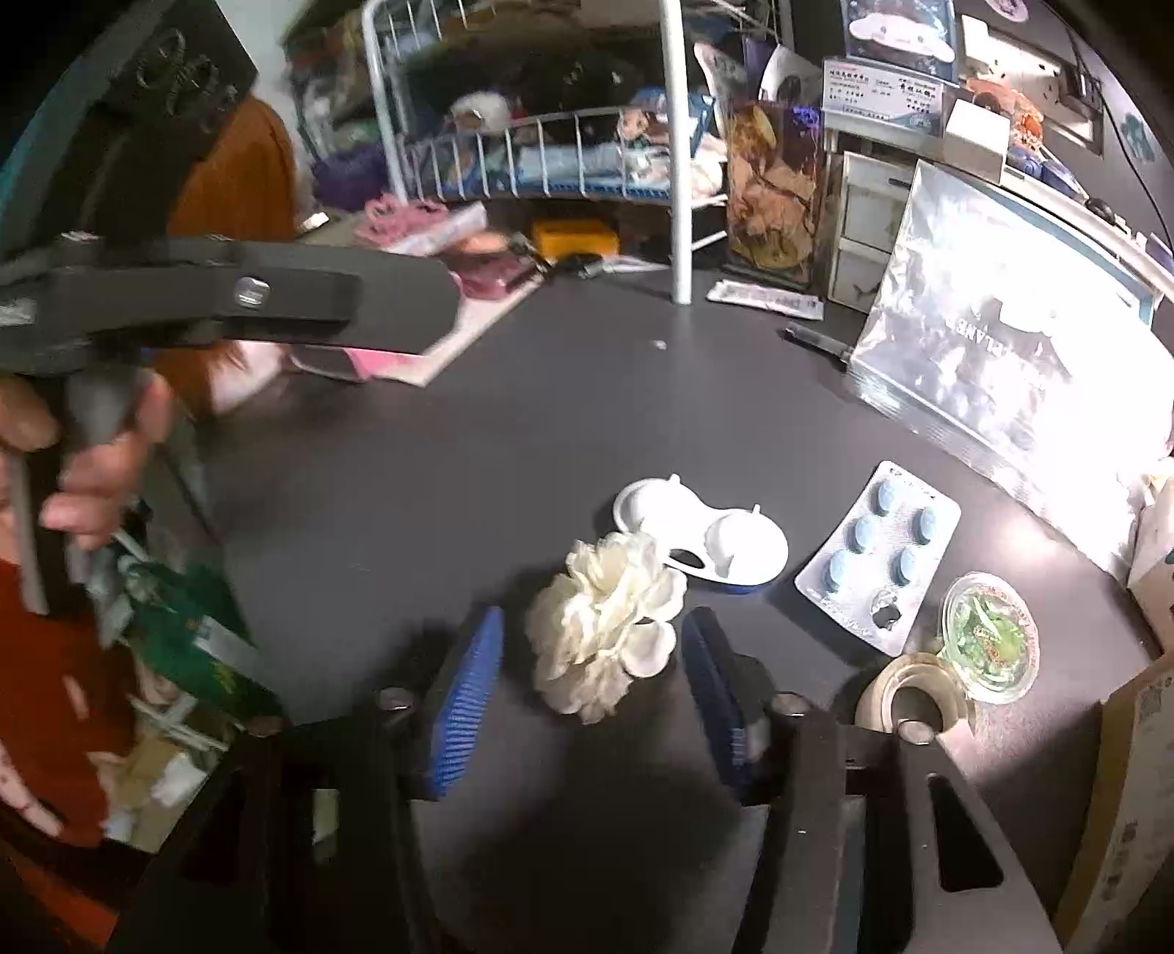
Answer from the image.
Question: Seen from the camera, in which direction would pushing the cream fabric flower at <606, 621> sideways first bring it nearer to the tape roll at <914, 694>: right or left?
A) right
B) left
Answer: A) right

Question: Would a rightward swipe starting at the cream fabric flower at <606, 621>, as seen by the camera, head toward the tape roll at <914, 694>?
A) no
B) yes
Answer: B) yes

